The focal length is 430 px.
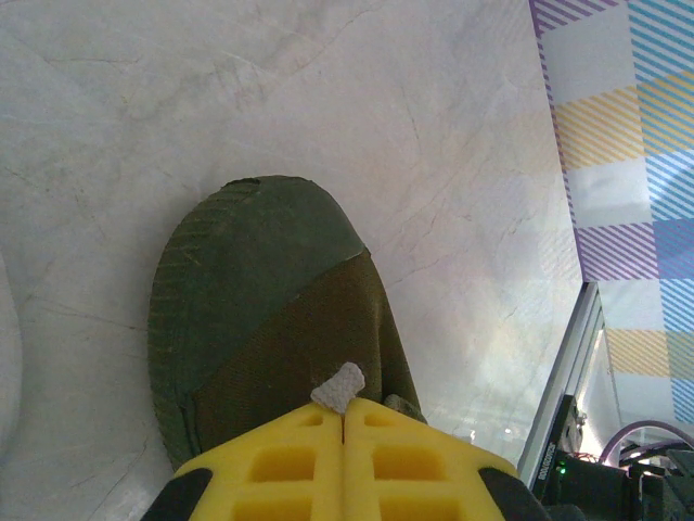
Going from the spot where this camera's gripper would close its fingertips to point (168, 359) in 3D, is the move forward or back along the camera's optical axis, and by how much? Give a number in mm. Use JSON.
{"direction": "forward", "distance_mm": 20}

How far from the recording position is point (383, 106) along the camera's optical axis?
24.1 centimetres

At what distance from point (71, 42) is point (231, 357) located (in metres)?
0.105

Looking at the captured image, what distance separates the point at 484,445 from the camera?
12.74 inches

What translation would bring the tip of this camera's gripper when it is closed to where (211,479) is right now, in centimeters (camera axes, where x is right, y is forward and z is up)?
(-2.0, -3.1, 0.4)

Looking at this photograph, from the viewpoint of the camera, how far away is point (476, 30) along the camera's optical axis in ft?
1.113

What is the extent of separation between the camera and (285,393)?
0.132m

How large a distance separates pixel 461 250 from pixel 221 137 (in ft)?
0.651

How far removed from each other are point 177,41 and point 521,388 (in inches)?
14.78

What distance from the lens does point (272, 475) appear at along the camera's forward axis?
0.072 metres

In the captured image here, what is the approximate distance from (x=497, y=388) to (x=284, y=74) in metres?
0.287

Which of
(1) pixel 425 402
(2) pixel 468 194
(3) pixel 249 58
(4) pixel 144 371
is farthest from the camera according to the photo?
(2) pixel 468 194

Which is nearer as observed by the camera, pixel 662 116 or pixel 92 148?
pixel 92 148

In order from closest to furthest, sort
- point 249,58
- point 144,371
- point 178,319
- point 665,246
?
point 178,319
point 144,371
point 249,58
point 665,246

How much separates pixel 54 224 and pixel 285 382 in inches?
3.21

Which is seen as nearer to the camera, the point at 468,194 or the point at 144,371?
the point at 144,371

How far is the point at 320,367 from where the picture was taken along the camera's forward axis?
5.47 inches

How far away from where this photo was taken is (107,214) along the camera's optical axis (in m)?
0.131

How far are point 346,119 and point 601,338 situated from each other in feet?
1.928

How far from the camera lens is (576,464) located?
40.7 cm

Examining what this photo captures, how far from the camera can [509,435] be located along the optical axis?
0.360 m

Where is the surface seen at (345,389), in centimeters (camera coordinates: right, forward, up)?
(0.1, 8.9, -2.7)

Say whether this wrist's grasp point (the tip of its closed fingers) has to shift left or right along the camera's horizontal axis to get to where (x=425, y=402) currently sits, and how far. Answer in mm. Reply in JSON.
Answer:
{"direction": "right", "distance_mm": 52}

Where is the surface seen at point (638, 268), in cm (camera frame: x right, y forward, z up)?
(41.0, 58.1, -0.9)

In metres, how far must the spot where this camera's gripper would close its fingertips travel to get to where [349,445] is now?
0.023

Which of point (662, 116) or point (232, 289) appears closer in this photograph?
point (232, 289)

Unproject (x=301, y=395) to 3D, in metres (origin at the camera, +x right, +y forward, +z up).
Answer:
(-0.012, 0.135, -0.043)
